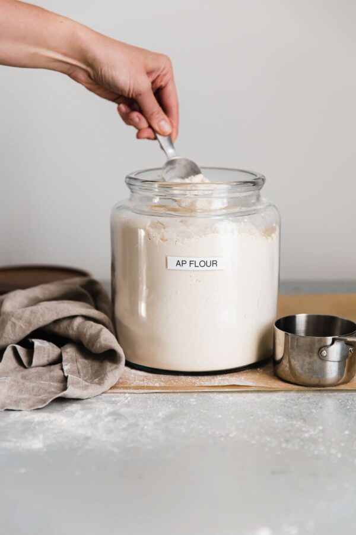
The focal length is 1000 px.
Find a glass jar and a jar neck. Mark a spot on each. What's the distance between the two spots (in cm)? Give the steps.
Glass jar: pixel (194, 271), depth ≈ 101.8 cm
Jar neck: pixel (196, 203), depth ≈ 103.0 cm
Offset across the image ≈ 7.0 cm
Depth offset = 103.0 - 101.8 = 1.2 cm
Straight-line distance = √(offset across the image² + depth offset²) = √(7.0² + 1.2²) = 7.1 cm
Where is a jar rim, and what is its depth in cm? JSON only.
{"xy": [223, 185], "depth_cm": 102.9}
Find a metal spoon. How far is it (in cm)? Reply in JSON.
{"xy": [175, 161], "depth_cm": 112.5}
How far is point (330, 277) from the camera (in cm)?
155.1
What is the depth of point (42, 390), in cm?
101.1
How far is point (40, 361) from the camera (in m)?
1.068
